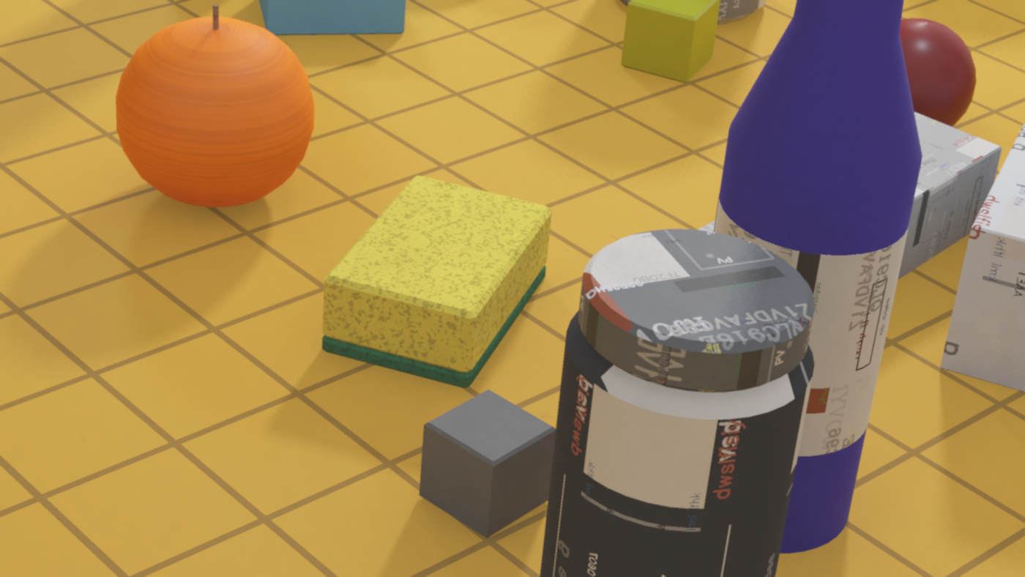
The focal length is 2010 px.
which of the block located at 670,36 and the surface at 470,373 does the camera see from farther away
block located at 670,36
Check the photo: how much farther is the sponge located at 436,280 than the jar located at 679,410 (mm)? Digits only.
237
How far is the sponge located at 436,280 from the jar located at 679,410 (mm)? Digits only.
249
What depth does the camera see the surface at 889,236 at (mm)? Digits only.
614
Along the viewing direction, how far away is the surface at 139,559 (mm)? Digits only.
641
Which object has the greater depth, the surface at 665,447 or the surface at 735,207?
surface at 735,207
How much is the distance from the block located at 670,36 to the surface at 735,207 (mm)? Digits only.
364
